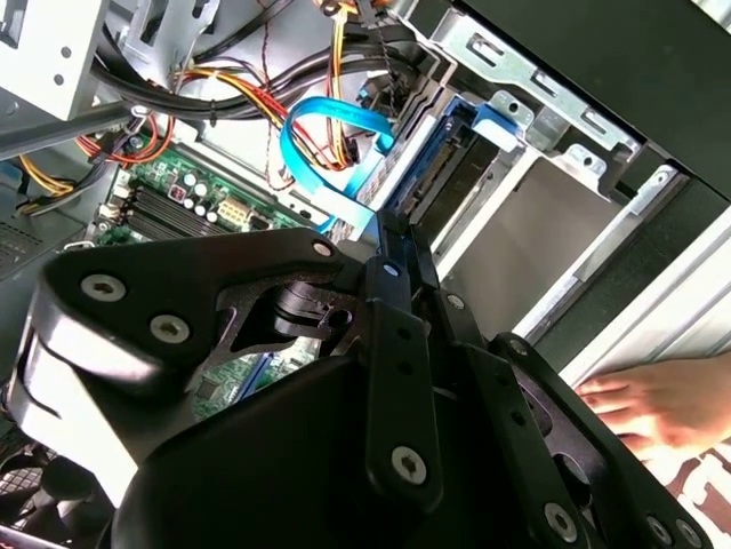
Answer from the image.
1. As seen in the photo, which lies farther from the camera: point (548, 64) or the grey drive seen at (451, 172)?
grey drive seen at (451, 172)
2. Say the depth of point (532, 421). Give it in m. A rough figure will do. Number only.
0.09
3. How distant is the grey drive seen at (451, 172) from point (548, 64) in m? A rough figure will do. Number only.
0.05
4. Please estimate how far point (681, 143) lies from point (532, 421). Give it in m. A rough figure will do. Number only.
0.12
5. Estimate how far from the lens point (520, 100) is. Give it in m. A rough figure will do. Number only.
0.16
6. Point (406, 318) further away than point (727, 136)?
no
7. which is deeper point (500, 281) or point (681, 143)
point (500, 281)
